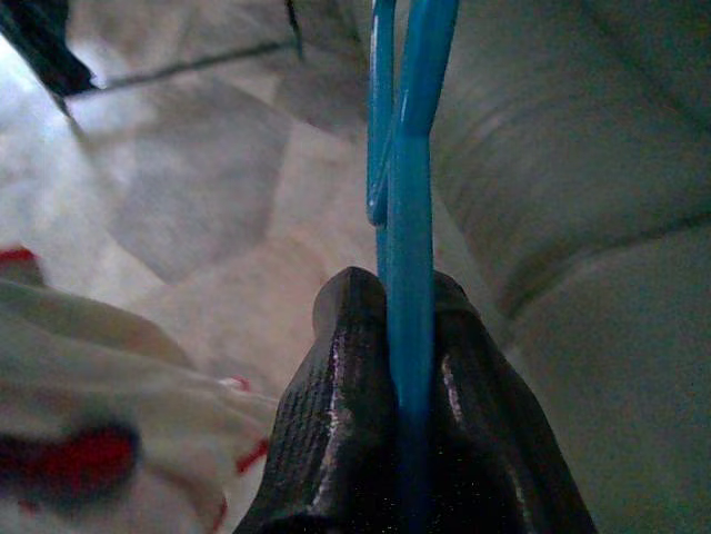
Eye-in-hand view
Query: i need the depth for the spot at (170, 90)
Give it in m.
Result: About 0.932 metres
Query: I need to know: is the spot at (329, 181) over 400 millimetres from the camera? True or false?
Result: True
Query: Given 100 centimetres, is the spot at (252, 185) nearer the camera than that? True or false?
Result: True
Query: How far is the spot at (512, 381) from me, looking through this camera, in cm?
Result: About 6.3 centimetres
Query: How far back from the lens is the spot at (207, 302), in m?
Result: About 0.738 metres
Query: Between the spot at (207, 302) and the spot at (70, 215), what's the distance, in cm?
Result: About 32.1 centimetres
